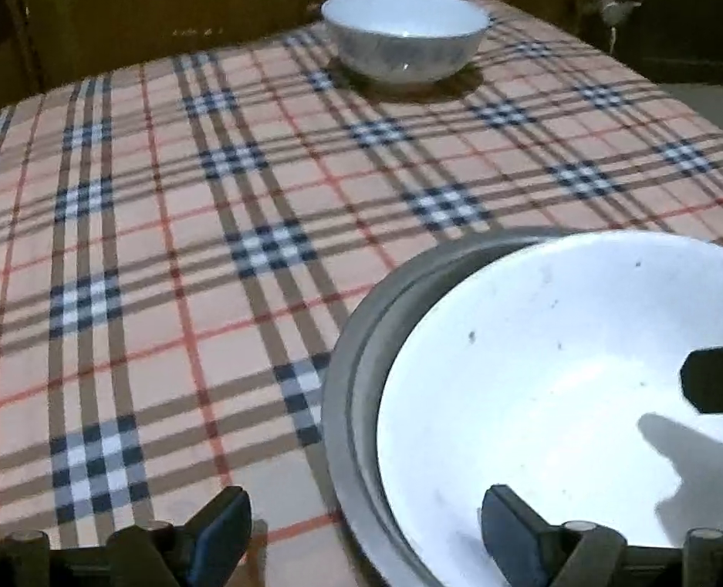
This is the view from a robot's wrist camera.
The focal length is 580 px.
white bowl pixel = (586, 381)
